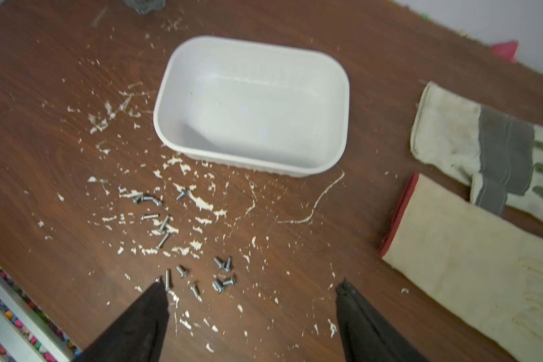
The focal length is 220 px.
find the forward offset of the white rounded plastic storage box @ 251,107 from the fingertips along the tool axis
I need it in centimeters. Something like 29.5 cm.
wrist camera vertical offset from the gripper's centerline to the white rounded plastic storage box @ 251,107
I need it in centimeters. I'd say 1.5 cm up.
